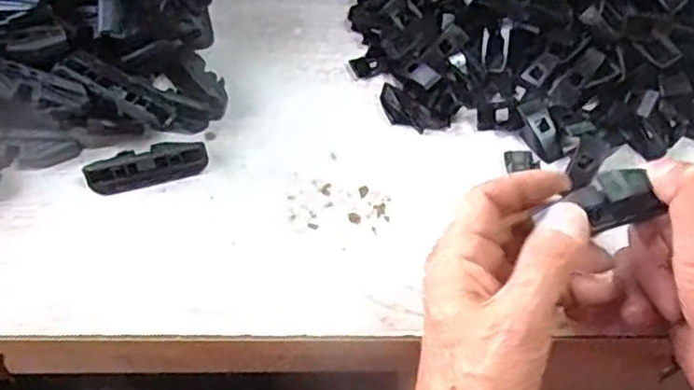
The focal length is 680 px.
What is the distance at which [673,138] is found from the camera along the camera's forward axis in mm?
441

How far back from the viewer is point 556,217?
311mm

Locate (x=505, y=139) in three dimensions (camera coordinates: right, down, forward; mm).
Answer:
(104, -37, 445)

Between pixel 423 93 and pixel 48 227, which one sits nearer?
pixel 48 227

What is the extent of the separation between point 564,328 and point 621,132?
0.489 feet

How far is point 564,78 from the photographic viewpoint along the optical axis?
451mm

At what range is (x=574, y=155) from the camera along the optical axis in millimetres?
433

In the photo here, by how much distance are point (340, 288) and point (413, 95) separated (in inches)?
5.71

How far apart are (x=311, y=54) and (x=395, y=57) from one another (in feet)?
0.204

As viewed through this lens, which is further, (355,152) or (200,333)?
(355,152)

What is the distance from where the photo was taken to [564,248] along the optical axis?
11.80 inches

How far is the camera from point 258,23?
508 mm

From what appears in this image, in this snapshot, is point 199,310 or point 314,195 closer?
point 199,310

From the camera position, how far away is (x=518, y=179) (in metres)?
0.340

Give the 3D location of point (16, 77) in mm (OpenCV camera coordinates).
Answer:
(-195, -69, 399)

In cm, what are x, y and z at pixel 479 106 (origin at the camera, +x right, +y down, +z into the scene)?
(8.9, -5.9, 45.2)

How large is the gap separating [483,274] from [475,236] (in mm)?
20

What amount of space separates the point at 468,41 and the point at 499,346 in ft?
0.837

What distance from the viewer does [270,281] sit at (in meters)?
0.392

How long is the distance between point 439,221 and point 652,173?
0.414ft

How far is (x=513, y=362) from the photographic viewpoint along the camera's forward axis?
28.7cm
